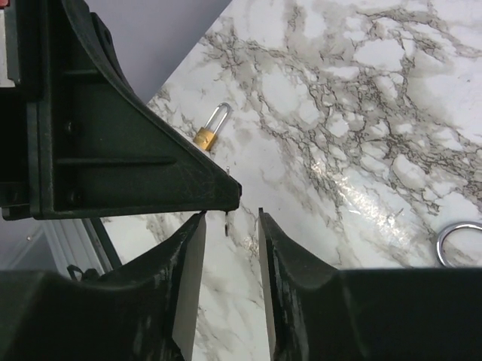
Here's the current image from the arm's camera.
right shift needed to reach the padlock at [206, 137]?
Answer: no
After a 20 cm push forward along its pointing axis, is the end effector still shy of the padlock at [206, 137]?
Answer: yes
